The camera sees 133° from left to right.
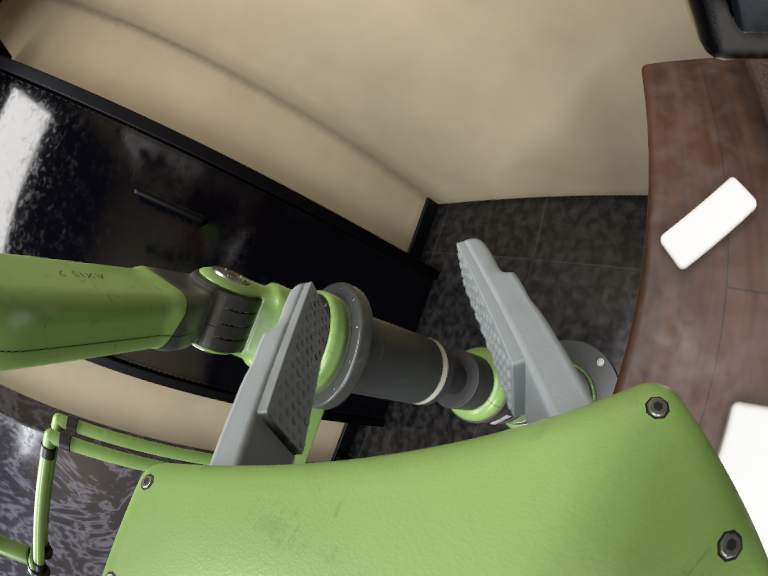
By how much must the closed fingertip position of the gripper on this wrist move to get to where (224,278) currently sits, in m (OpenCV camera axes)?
(-0.166, -0.004, 0.168)

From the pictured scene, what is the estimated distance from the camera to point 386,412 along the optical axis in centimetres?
159.3

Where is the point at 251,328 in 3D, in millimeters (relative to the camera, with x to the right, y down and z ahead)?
(-147, 45, 345)

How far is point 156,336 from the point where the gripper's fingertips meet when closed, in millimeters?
198

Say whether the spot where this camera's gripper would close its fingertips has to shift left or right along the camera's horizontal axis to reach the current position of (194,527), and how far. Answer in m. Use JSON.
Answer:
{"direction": "left", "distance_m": 0.034}

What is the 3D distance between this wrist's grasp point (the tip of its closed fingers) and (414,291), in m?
1.456

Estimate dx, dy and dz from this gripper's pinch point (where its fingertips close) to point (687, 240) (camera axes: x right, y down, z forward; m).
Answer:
(0.335, -0.047, 0.110)

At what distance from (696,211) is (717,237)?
4.1 cm

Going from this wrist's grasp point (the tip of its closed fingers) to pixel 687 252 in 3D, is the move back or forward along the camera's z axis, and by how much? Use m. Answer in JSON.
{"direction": "forward", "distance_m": 0.107}

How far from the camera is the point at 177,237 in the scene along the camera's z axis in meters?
0.960

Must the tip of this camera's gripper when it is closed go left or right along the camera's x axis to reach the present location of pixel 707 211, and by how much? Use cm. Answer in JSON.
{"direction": "right", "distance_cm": 36.3}

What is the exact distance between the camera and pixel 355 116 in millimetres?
1236

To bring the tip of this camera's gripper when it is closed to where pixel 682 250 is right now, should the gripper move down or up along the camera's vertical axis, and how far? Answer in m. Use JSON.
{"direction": "up", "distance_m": 0.036}

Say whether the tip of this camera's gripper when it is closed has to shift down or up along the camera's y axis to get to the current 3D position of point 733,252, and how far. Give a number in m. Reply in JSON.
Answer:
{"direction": "up", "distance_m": 0.034}

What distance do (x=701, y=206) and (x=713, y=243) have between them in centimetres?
4.7

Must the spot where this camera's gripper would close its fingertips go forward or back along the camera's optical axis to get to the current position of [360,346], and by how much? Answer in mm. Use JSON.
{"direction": "forward", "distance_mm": 212}

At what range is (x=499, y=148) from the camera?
1.109m

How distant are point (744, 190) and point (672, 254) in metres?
0.132

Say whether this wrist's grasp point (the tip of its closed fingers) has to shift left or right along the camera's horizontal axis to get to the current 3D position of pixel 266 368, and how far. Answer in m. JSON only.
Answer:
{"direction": "left", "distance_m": 0.038}

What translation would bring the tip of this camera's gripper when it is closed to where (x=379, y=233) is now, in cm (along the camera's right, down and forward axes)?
(-2.5, -26.9, 150.6)
